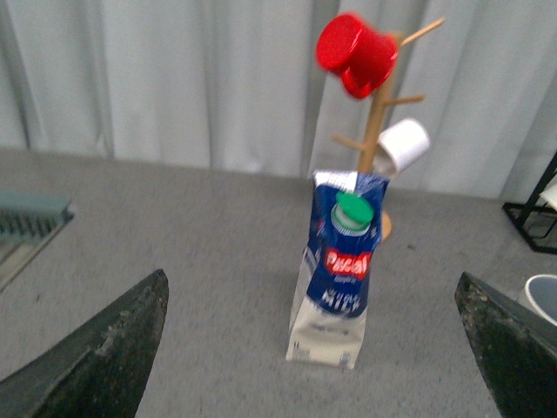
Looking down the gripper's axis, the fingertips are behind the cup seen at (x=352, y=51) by 0.332 metres.
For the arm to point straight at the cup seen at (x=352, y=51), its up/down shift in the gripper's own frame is 0.035 metres up.
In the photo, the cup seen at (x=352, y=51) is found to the right of the gripper.
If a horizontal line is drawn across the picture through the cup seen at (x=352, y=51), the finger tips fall below it.
